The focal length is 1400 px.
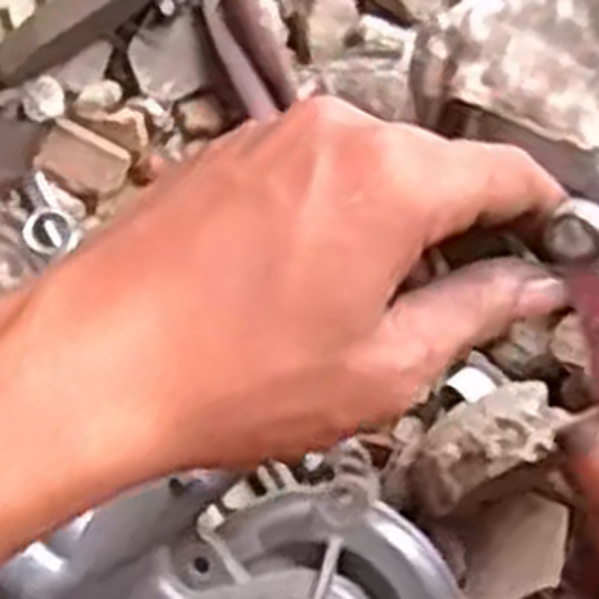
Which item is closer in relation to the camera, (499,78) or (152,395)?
(152,395)

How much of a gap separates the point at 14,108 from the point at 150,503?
21.9 cm

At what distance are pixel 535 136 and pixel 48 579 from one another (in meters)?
0.30

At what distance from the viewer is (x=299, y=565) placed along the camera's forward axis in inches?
26.11

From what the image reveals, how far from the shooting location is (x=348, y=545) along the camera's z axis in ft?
2.16

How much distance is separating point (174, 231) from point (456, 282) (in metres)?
0.08

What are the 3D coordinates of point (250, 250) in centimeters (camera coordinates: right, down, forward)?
(-1.0, -1.0, 29.7)

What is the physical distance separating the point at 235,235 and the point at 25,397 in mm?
55

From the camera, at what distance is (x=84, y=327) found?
289 mm

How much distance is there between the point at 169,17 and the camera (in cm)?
72.2

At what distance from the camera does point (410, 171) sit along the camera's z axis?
0.30m

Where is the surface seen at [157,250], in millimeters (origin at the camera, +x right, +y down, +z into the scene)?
(-30, -11, 298)

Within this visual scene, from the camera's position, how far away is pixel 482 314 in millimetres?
337

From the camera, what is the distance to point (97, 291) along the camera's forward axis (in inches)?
11.61

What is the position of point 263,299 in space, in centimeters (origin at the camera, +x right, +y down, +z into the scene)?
(-0.7, 0.0, 29.4)

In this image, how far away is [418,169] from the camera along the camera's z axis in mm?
303

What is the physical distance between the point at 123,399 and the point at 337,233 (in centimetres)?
5.6

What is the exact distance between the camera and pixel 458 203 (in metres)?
0.31

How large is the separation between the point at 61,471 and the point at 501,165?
4.81 inches
